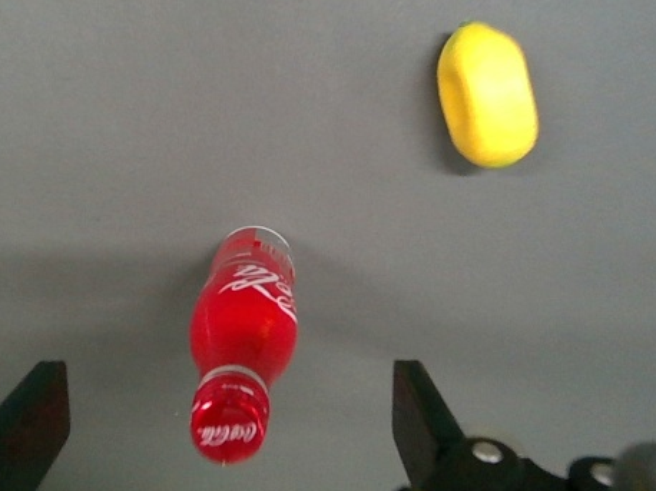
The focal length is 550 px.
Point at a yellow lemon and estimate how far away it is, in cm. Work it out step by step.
Pixel: (483, 75)
Edges: (469, 22), (503, 164)
Size in the image = sqrt((503 - 469)**2 + (164 - 22)**2) = 146 px
Physical size ~ 8.4 cm
Depth = focal length * physical size / size in the image = 550 * 8.4 / 146 = 31.6 cm
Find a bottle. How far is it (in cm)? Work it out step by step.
Pixel: (244, 321)
Edges: (191, 345), (294, 345)
Size in the image = 294 - 191 = 103 px
Physical size ~ 4.1 cm
Depth = focal length * physical size / size in the image = 550 * 4.1 / 103 = 21.9 cm
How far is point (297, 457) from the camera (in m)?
0.384
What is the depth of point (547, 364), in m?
0.371
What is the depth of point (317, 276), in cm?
36.4
